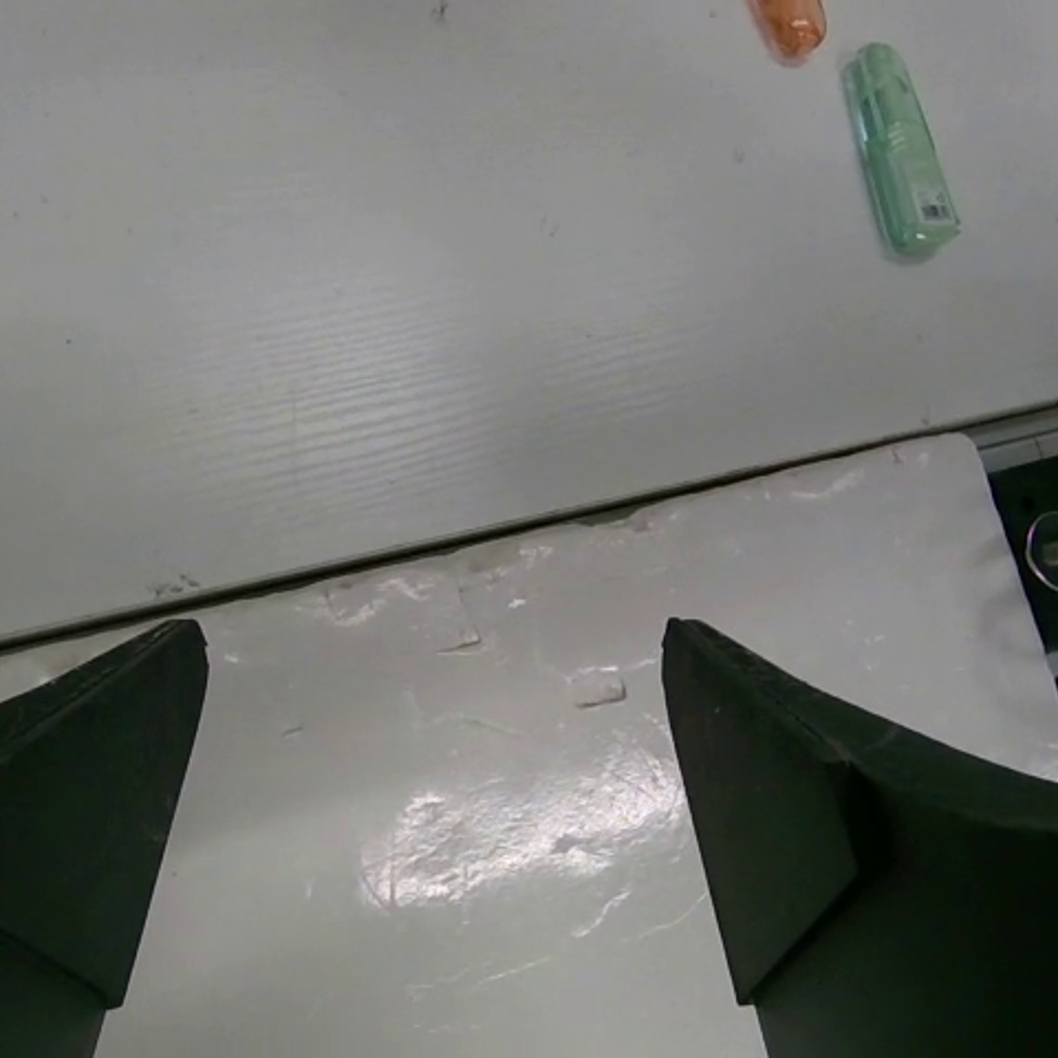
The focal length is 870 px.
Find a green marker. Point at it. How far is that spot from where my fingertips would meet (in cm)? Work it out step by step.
Where the fingertips would meet: at (426, 635), depth ≈ 14.9 cm
Green marker: at (918, 214), depth ≈ 32.2 cm
Forward = object depth − fingertip depth = 32.2 − 14.9 = 17.3 cm
Right of the fingertips ≈ 17.8 cm
Down from the fingertips ≈ -13.9 cm
Straight-line distance = √(forward² + right² + down²) = √(17.3² + 17.8² + (-13.9)²) = 28.4 cm
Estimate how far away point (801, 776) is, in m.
0.087
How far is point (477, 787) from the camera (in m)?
0.257
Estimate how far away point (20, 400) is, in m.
0.245
